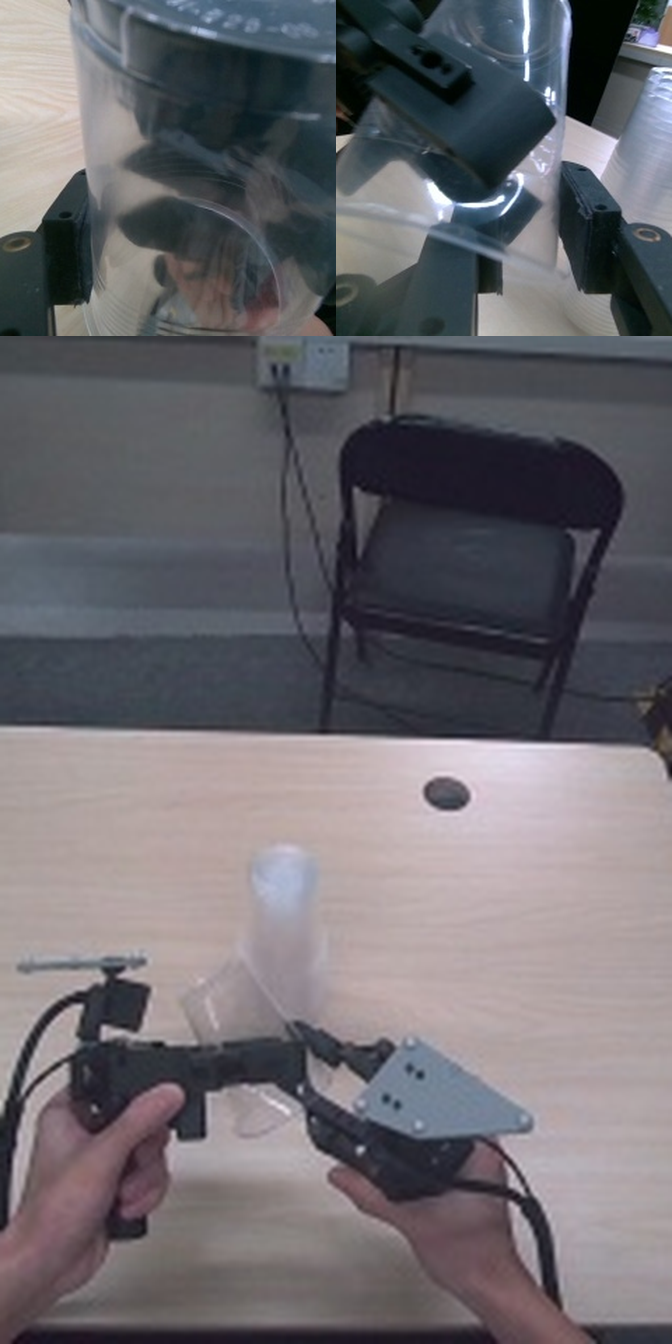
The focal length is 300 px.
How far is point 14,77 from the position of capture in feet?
0.99

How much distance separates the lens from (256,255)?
0.217ft

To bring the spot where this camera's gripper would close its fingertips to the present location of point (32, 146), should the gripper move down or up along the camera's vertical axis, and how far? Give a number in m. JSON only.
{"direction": "up", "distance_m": 0.027}

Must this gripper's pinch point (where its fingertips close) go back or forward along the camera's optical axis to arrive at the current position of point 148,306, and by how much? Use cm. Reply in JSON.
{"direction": "back", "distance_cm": 3.9}

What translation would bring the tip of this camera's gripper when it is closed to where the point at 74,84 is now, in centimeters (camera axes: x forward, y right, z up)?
(29.2, -13.2, 11.9)

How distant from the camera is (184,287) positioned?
0.07m

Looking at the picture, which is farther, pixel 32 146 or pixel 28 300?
pixel 32 146

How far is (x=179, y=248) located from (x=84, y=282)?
30 mm

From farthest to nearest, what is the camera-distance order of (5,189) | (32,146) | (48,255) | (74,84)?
(74,84), (32,146), (5,189), (48,255)

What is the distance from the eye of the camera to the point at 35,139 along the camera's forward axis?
0.946ft

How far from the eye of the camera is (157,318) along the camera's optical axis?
7.4cm

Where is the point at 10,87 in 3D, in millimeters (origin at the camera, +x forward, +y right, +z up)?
(290, -155, 79)

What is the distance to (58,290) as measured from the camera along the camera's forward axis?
7.7cm

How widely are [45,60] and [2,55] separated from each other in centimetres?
7.4

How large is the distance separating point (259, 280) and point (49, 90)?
342mm

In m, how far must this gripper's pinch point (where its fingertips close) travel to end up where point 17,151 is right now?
0.20

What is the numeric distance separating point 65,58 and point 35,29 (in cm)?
5.0

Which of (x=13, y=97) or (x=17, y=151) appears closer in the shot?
(x=17, y=151)

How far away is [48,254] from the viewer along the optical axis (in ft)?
0.24

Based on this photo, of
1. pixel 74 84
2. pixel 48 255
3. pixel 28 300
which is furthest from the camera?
pixel 74 84

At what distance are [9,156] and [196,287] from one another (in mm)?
230

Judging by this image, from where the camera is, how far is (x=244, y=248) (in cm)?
6.6

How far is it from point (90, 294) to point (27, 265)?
0.086ft

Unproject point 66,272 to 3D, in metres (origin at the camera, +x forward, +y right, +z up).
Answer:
(0.076, -0.026, -0.027)

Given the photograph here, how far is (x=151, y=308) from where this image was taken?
7.4 cm

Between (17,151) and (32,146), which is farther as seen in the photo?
(32,146)

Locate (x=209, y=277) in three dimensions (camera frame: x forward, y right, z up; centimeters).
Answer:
(6.9, 0.9, -2.5)
